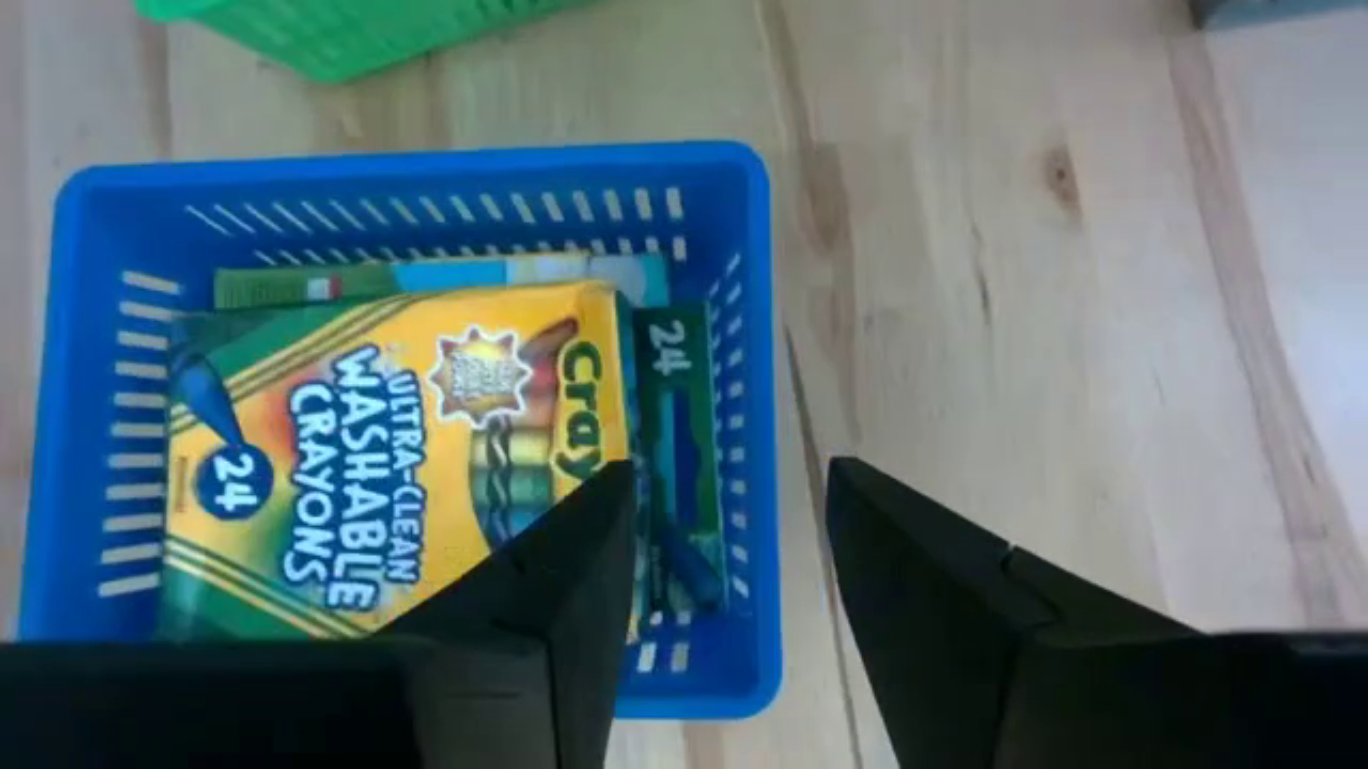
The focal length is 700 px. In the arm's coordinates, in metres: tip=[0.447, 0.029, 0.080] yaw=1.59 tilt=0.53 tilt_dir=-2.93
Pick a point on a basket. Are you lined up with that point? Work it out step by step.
Basket: pixel (159, 223)
Where the gripper would land: (750, 497)
Offset right in the picture ≈ -0.132 m
Offset up in the picture ≈ 0.062 m
Picture right, in the arm's axes = (cos(yaw), sin(yaw)) = (cos(1.59), sin(1.59)) = (-0.019, 1.000)
Picture up, in the arm's axes = (-sin(yaw), cos(yaw)) = (-1.000, -0.019)
Move = offset right × picture right + offset up × picture up = -0.132 × (-0.019, 1.000) + 0.062 × (-1.000, -0.019) = (-0.059, -0.133) m
Target = tip + move = (0.447, 0.029) + (-0.059, -0.133) = (0.388, -0.104) m
Length of the move = √((-0.059)² + (-0.133)²) = 0.145 m
Lined up (within 0.02 m)? 0.145 ≥ 0.02, so no
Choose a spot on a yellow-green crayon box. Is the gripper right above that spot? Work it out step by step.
Yellow-green crayon box: pixel (424, 417)
Where the gripper would land: (750, 497)
Offset right in the picture ≈ -0.070 m
Offset up in the picture ≈ 0.017 m
Picture right, in the arm's axes = (cos(yaw), sin(yaw)) = (cos(1.59), sin(1.59)) = (-0.019, 1.000)
Picture up, in the arm's axes = (-sin(yaw), cos(yaw)) = (-1.000, -0.019)
Move = offset right × picture right + offset up × picture up = -0.070 × (-0.019, 1.000) + 0.017 × (-1.000, -0.019) = (-0.016, -0.070) m
Target = tip + move = (0.447, 0.029) + (-0.016, -0.070) = (0.431, -0.041) m
Length of the move = √((-0.016)² + (-0.070)²) = 0.072 m
Lined up (within 0.02 m)? 0.072 ≥ 0.02, so no
